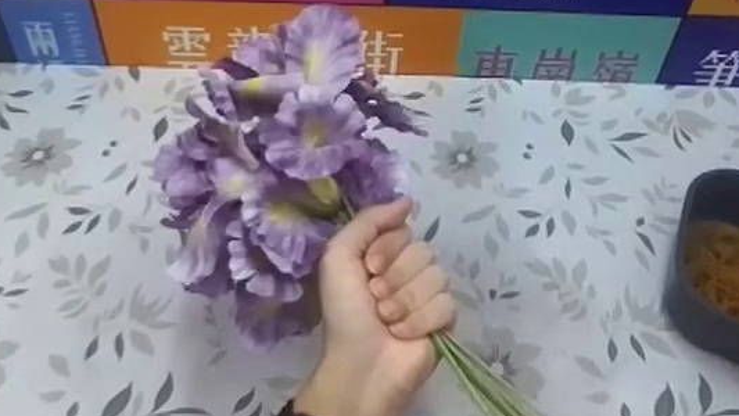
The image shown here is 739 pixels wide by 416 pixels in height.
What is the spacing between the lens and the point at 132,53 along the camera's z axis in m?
0.79

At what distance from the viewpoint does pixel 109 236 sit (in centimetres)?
65.9

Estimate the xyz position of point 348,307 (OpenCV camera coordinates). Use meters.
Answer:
(-0.013, 0.057, 0.424)

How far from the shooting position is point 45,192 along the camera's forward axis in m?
0.69

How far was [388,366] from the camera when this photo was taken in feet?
1.38

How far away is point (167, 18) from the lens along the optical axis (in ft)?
2.49

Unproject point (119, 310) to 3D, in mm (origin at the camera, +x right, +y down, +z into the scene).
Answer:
(-210, 86, 614)

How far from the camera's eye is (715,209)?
25.95 inches

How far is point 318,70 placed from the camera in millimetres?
459

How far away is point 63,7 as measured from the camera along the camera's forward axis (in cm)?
75.0

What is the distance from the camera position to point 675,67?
808 mm

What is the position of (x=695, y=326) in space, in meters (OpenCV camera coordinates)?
(0.269, 0.097, 0.623)
